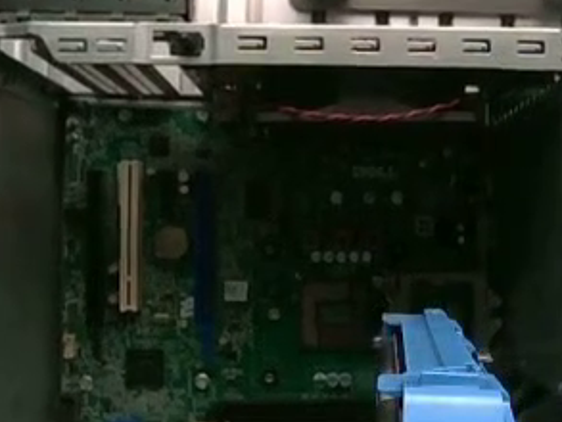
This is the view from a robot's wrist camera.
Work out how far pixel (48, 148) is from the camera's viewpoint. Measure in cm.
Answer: ~45.1 cm.
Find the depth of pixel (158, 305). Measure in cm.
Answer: ~45.6 cm.
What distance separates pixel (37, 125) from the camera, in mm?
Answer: ~435 mm.
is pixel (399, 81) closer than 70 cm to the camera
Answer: Yes.
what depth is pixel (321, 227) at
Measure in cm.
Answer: ~45.2 cm.
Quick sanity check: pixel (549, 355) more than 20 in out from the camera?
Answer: No.
